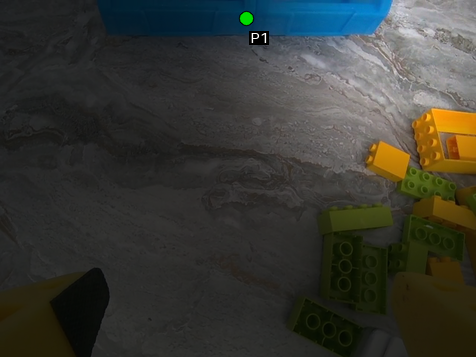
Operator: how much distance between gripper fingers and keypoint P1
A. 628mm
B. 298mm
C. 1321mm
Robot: B. 298mm
